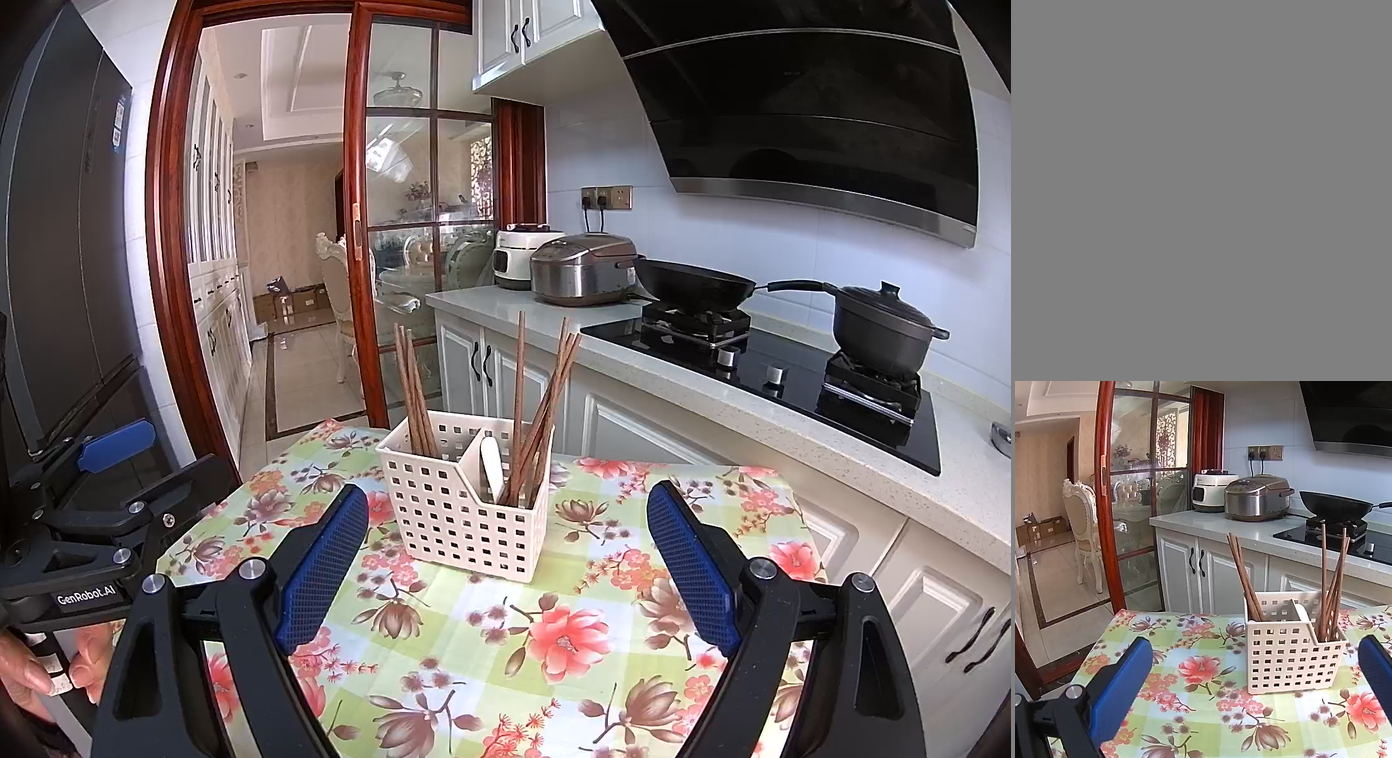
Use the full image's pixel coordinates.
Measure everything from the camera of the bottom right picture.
### Need depth of the floral tablecloth seen at <1216, 740> from the camera. Measure in mm. Leave out the unit.
287

### What distance separates point <1316, 411> from the camera? Measure in mm. Leave out the unit.
879

### Along the viewing direction, how far away is point <1258, 661>? Measure in mm. Leave out the unit.
330

### depth check: point <1242, 447> beyond point <1319, 408>? Return a boolean.
True

### Can you tell how far point <1092, 456> is from the camera? Measure in mm. Leave out the unit.
4343

### Between point <1090, 535> and point <1311, 469>, what's closest to the camera?
point <1311, 469>

